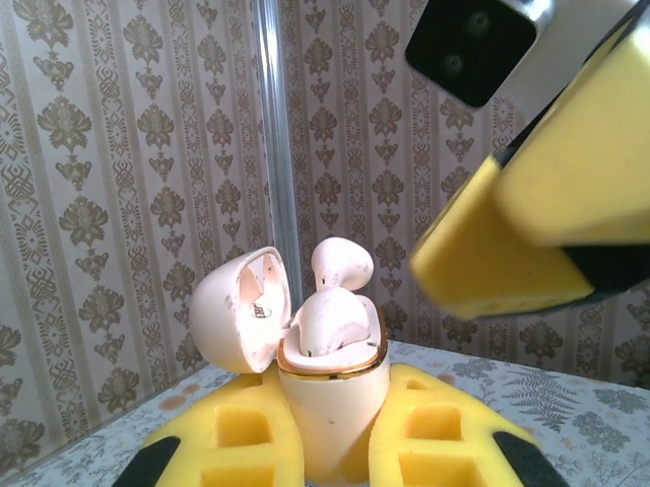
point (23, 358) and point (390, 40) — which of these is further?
point (390, 40)

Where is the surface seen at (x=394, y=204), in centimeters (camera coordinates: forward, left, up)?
(78.5, -13.1, 7.9)

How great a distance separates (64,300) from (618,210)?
2.130 ft

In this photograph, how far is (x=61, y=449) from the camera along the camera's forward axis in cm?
54.9

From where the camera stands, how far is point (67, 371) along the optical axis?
1.839ft

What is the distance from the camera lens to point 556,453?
0.46m

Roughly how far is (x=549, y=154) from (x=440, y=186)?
0.68 meters

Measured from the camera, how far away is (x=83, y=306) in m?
0.58

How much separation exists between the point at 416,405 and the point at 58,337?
2.037ft

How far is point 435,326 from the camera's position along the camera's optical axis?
792mm

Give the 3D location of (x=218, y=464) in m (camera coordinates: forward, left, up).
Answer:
(0.064, 0.018, -0.036)

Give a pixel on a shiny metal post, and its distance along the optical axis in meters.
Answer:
(272, 132), 0.878 meters

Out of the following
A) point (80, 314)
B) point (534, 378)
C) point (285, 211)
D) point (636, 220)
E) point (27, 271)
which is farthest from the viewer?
point (285, 211)

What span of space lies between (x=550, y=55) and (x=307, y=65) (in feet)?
2.48

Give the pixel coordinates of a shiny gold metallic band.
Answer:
(333,375)

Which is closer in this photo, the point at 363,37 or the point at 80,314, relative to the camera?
the point at 80,314

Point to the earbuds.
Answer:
[330,320]

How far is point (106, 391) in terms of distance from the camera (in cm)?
60.8

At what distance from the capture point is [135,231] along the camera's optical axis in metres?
0.64

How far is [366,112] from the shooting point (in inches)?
30.57
